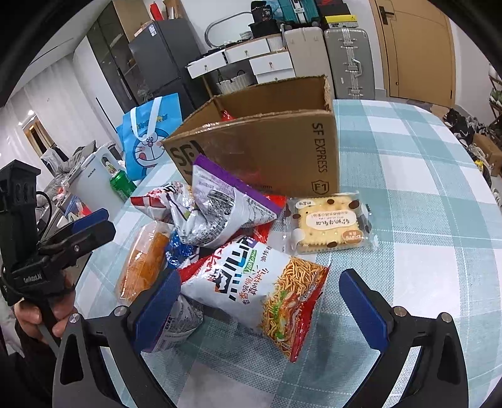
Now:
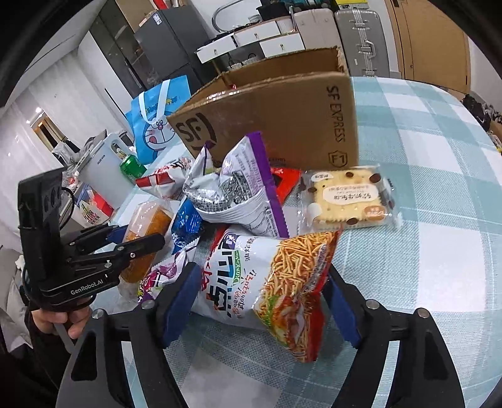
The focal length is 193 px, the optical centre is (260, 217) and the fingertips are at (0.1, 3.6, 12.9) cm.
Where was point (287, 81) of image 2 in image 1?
[277, 117]
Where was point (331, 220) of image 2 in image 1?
[313, 243]
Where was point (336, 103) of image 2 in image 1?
[320, 138]
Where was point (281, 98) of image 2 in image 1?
[271, 133]
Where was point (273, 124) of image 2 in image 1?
[262, 155]
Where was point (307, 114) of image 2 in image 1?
[293, 147]
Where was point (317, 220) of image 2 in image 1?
[301, 244]
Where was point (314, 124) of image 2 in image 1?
[300, 156]
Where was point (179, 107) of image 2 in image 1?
[174, 131]
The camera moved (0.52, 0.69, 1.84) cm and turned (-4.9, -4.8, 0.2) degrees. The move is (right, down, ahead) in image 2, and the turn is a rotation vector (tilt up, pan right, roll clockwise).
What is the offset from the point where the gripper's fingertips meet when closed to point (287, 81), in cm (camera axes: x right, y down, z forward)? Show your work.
Same point in image 1: (277, 117)
Lens distortion: too large to triangulate
Depth by eye ≈ 12.1 cm
Right of the camera ≈ 2.1 cm
Down from the camera ≈ -10.5 cm
From the fingertips = (right, down, depth) - fingertips = (2.1, -10.5, 12.1) - (0.1, 3.6, 12.9) = (2.0, -14.1, -0.8) cm
Between the fingers? no
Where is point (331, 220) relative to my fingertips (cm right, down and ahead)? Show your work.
Same point in image 1: (313, 243)
Lens distortion: small
Without the rotation = (313, 243) rotated by (4.9, 4.8, -0.2) degrees = (330, 227)
Parallax in y = 227 - 220 = 7 px, too small to triangulate
Depth by eye ≈ 14.6 cm
Right of the camera ≈ 5.6 cm
Down from the camera ≈ 0.2 cm
From the fingertips = (right, down, depth) - fingertips = (5.6, 0.2, 14.6) - (0.1, 3.6, 12.9) = (5.5, -3.4, 1.7) cm
Between the fingers? no
